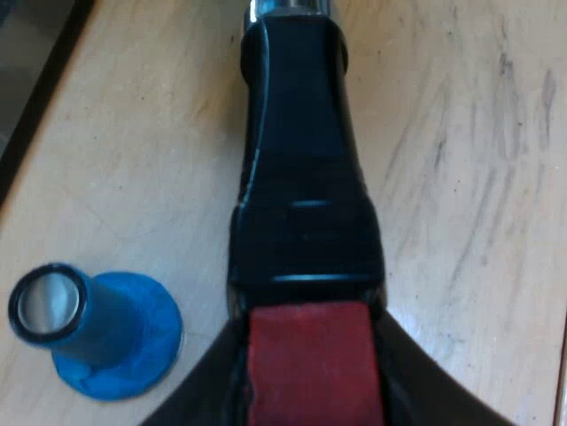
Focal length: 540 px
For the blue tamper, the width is five centimetres.
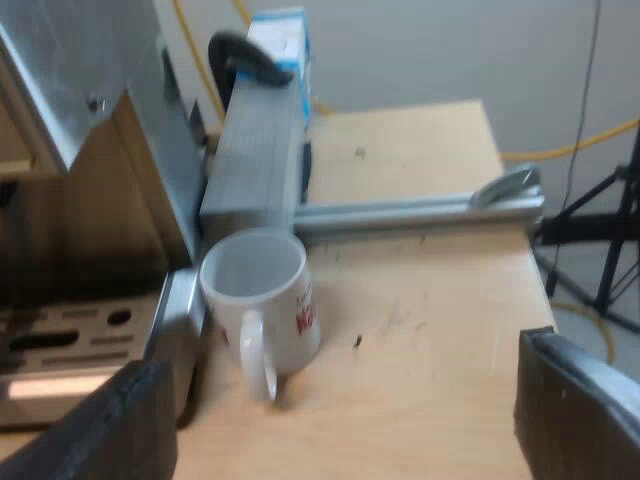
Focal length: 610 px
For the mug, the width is seven centimetres.
